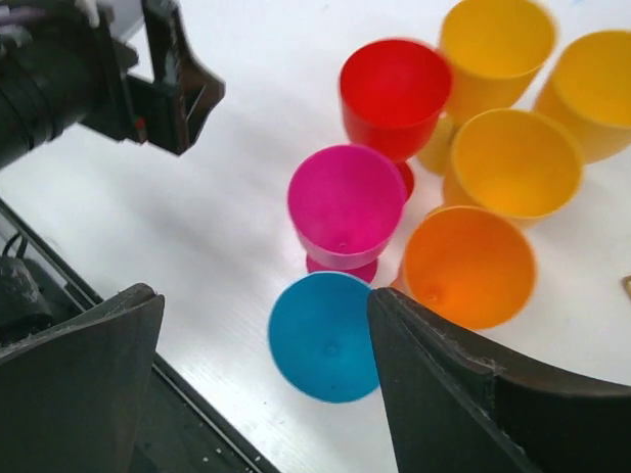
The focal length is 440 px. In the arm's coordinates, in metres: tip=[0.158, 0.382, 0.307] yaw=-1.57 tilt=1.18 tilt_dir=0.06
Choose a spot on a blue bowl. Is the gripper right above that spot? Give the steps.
Blue bowl: at (317, 324)
Where the gripper would land: (303, 342)
Offset right in the image ≈ 0.011 m
Offset up in the image ≈ 0.013 m
Image right, in the arm's axes = (cos(yaw), sin(yaw)) = (cos(-1.57), sin(-1.57)) = (0.001, -1.000)
Image up, in the arm's axes = (-sin(yaw), cos(yaw)) = (1.000, 0.001)
Move = offset right × image right + offset up × image up = 0.011 × (0.001, -1.000) + 0.013 × (1.000, 0.001) = (0.013, -0.011) m
Goal = tip + move = (0.158, 0.382) + (0.013, -0.011) = (0.171, 0.371) m
Distance to move = √(0.013² + (-0.011)²) = 0.017 m
Lined up (within 0.02 m)? 0.017 < 0.02, so yes
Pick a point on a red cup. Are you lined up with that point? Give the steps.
Red cup: at (396, 74)
Where the gripper would land: (303, 342)
Offset right in the image ≈ 0.082 m
Offset up in the image ≈ 0.215 m
Image right, in the arm's axes = (cos(yaw), sin(yaw)) = (cos(-1.57), sin(-1.57)) = (0.001, -1.000)
Image up, in the arm's axes = (-sin(yaw), cos(yaw)) = (1.000, 0.001)
Move = offset right × image right + offset up × image up = 0.082 × (0.001, -1.000) + 0.215 × (1.000, 0.001) = (0.215, -0.082) m
Goal = tip + move = (0.158, 0.382) + (0.215, -0.082) = (0.373, 0.300) m
Distance to move = √(0.215² + (-0.082)²) = 0.230 m
Lined up (within 0.02 m)? 0.230 ≥ 0.02, so no
